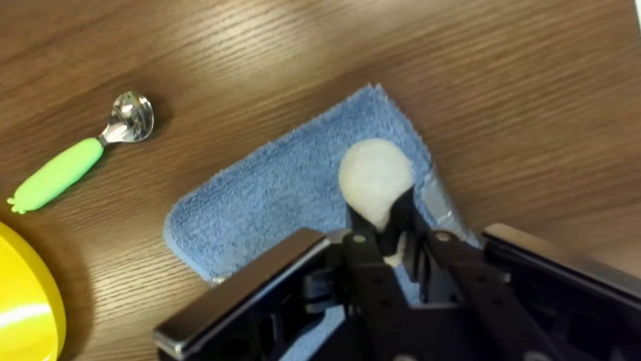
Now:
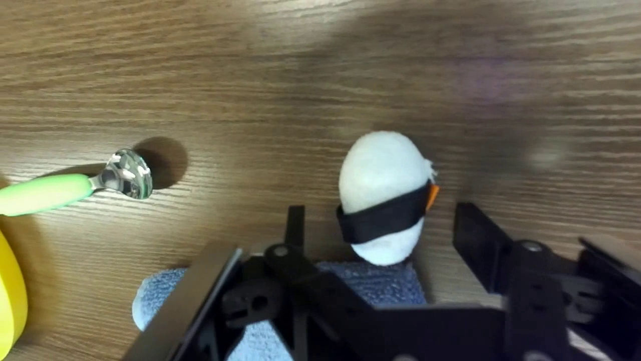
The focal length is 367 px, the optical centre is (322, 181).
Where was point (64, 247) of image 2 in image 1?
[87, 228]
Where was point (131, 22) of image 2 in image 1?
out of view
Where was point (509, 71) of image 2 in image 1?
out of view
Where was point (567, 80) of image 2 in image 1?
out of view
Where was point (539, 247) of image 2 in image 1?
on the gripper
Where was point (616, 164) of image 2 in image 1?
out of view
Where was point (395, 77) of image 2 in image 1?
out of view
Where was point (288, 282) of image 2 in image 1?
on the gripper
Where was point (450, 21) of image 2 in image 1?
out of view
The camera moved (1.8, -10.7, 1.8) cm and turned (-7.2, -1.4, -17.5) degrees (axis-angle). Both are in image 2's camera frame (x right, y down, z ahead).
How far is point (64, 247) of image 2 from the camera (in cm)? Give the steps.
In image 1: (87, 228)
Lens distortion: small
With the camera's turn undone = (87, 228) rotated by (7.2, 1.4, 17.5) degrees = (102, 111)
Disparity in y = 111 - 247 = -136 px
Pixels from centre = 111 - 181 = -70 px
Depth = (focal length * move down - pixels from centre * move ahead) / disparity = (367 * (-10.7) - (-70) * 1.8) / (-136) = (-3926.9 - (-126)) / (-136) = -3800.9 / (-136) = 27.9 cm
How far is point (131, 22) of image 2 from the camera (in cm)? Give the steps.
In image 1: out of view, so can't triangulate
Depth by eye ≈ 20.0 cm
